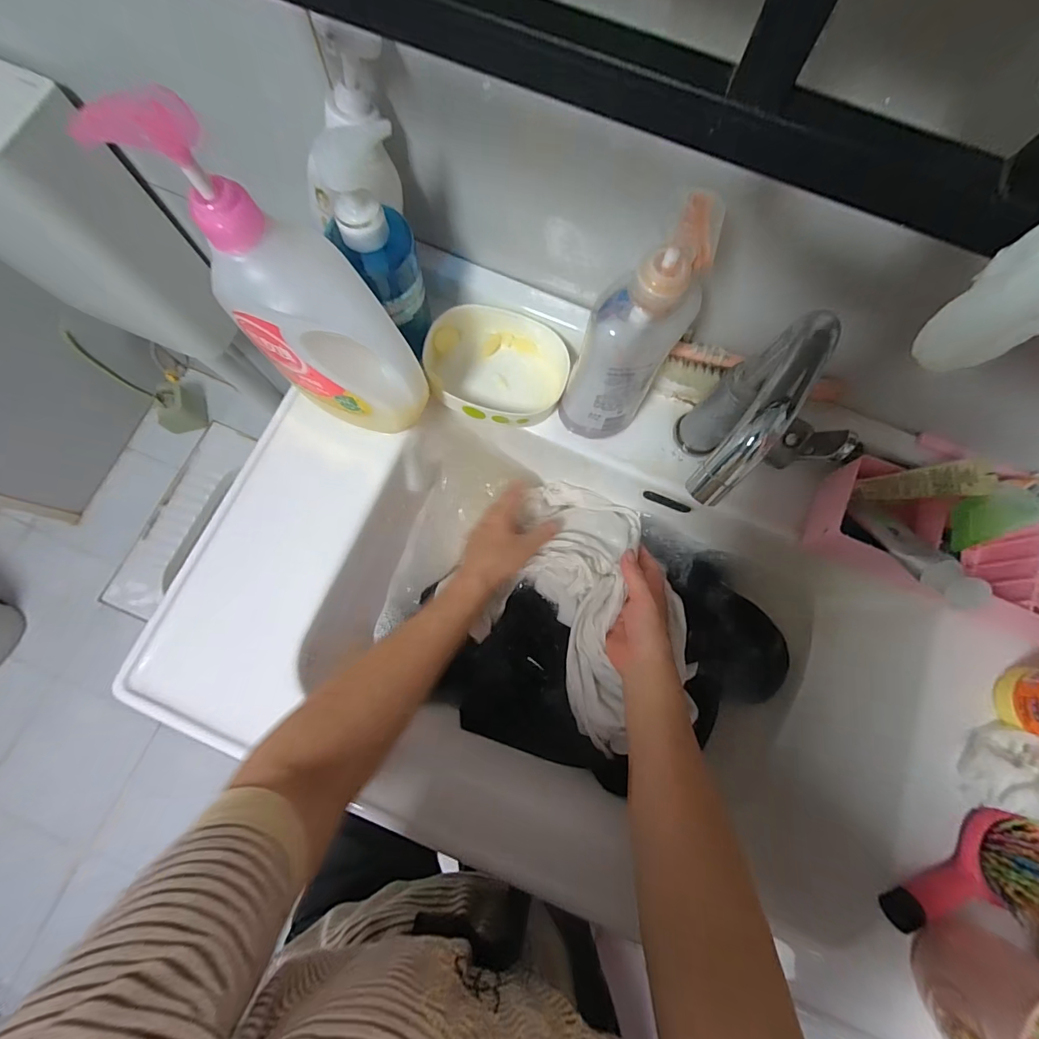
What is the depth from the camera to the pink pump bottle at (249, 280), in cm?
31.9
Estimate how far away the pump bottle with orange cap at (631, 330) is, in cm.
35.9
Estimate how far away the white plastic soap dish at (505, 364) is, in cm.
44.4
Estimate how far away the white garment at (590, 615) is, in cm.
48.5
